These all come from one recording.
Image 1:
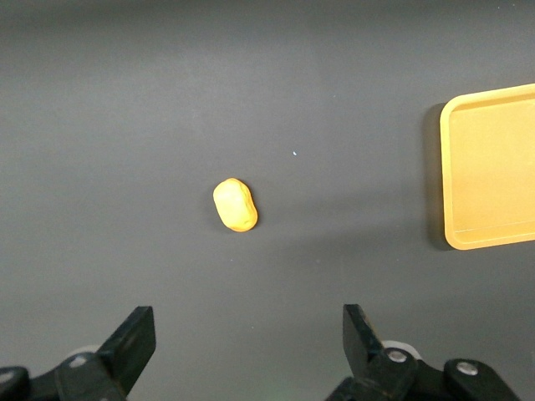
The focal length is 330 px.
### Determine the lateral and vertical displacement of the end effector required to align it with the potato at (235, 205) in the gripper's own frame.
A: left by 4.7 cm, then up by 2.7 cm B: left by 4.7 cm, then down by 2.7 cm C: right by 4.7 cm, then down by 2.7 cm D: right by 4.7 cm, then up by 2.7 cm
A

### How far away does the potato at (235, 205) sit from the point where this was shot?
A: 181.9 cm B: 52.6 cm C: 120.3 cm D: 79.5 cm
B

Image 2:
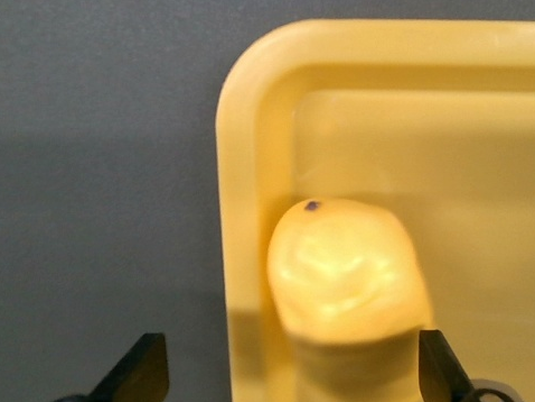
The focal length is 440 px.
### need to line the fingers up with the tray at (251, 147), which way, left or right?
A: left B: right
A

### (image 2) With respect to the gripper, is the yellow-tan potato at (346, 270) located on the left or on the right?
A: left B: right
B

